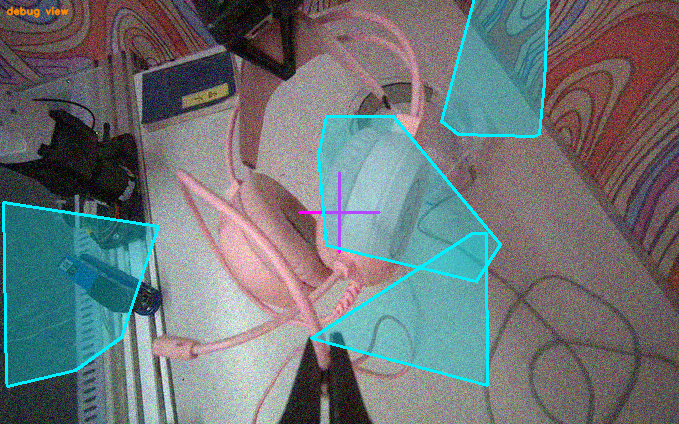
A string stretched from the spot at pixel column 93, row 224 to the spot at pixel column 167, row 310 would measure 7.5 inches.
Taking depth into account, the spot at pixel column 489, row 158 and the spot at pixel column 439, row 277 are 8.6 inches apart.
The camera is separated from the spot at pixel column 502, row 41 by 19.3 inches.
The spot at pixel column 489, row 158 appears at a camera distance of 16.2 inches.
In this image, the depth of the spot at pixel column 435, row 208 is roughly 15.4 inches.
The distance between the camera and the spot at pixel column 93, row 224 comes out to 15.6 inches.
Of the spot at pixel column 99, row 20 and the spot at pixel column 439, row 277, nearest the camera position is the spot at pixel column 439, row 277.
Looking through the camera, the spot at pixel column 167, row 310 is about 14.5 inches away.
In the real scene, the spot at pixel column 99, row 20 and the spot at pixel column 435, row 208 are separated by 28.4 inches, point to point.
